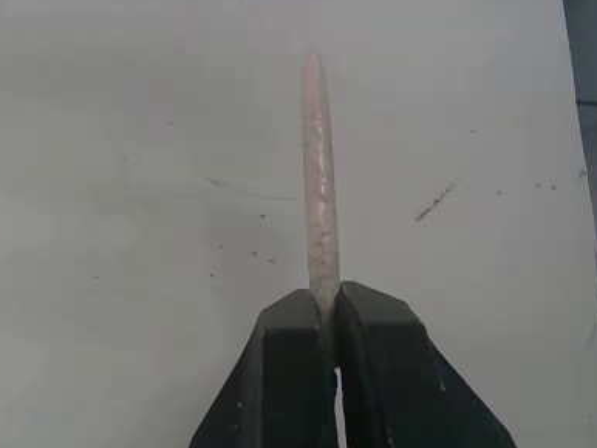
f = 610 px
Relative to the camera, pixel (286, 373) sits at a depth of 7.0 centimeters.
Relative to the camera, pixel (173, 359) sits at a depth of 12.9 centimeters.
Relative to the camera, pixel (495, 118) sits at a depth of 17.4 centimeters.
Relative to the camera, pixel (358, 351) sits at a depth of 7.5 centimeters.
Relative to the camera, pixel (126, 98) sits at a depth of 15.9 centimeters.
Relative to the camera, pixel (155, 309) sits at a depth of 13.4 centimeters.
